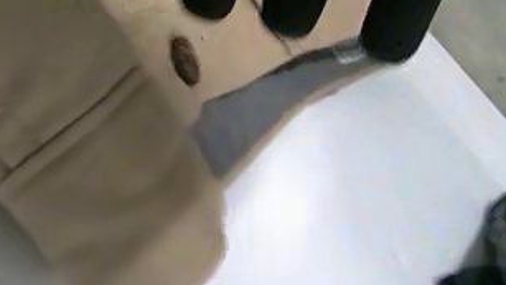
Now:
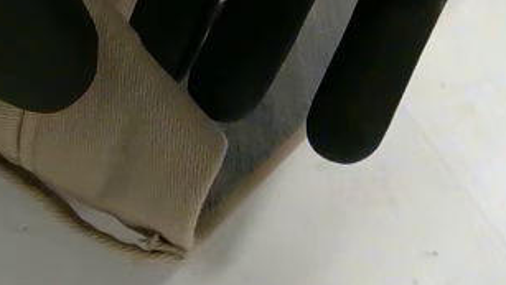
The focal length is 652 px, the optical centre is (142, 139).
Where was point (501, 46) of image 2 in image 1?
[233, 281]
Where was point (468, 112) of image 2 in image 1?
out of view
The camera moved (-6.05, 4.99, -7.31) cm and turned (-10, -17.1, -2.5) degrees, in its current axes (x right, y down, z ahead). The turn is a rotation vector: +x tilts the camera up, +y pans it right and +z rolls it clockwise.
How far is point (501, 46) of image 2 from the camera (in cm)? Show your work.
Match in image 1: (233, 281)
Lens distortion: small
Corrected for the turn = (233, 281) rotated by (10, 17.1, 2.5) degrees = (438, 180)
Shift in y = 180 - 46 = 134 px
Pixels from centre = 180 - 139 = 41 px
Depth = (focal length * move down - pixels from centre * move ahead) / shift = (652 * 4.99 - 41 * (-7.31)) / 134 = (3253.48 - (-299.71)) / 134 = 3553.19 / 134 = 26.5 cm
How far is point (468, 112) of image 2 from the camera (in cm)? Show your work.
Match in image 1: out of view, so can't triangulate
Estimated depth ~ 23.8 cm
